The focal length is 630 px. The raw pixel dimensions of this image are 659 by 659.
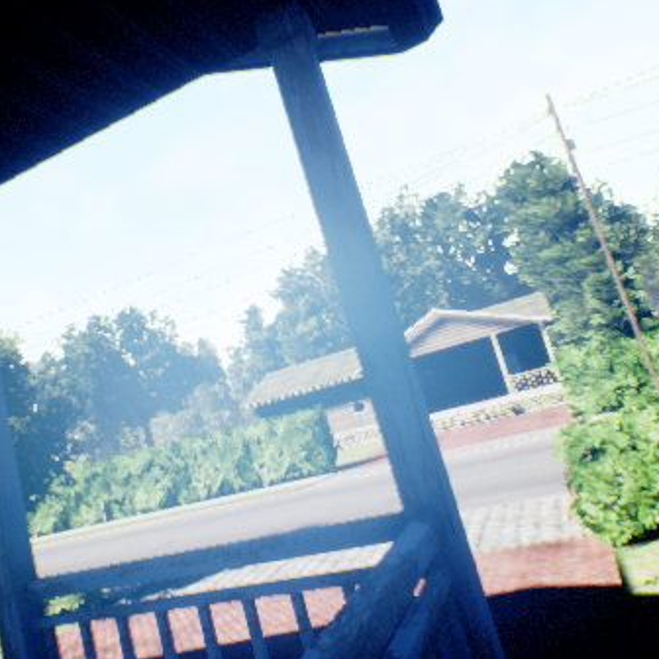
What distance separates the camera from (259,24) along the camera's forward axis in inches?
118

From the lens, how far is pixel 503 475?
59.7 feet

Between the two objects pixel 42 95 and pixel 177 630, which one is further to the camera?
pixel 177 630

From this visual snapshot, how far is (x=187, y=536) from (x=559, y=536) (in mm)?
13886

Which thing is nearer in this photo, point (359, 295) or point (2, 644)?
point (359, 295)

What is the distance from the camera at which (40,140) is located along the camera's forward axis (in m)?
3.41

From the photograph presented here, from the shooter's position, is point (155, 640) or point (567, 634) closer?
point (567, 634)

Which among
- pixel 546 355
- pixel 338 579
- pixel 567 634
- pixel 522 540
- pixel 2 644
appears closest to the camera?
pixel 338 579

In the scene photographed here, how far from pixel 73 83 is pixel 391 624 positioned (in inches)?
110

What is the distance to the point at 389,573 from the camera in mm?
1971

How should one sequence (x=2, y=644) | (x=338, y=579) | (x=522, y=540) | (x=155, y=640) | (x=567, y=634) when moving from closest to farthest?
(x=338, y=579) < (x=2, y=644) < (x=567, y=634) < (x=155, y=640) < (x=522, y=540)

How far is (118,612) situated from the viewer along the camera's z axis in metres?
3.27

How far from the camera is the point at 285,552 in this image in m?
2.98

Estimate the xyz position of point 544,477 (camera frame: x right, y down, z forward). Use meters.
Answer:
(5.18, 3.62, 16.53)

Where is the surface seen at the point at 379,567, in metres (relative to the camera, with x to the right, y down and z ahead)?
(0.15, 0.75, 2.06)

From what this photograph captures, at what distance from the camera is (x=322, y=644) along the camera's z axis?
1520 millimetres

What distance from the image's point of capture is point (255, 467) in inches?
1188

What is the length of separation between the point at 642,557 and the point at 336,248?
8.36 meters

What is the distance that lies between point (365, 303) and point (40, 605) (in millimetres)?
2654

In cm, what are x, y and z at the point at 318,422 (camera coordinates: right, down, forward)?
(-65, 429, 2961)

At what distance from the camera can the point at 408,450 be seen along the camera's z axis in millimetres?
2760

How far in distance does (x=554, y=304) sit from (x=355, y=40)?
79.4m

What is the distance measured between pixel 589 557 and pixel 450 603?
25.5 feet
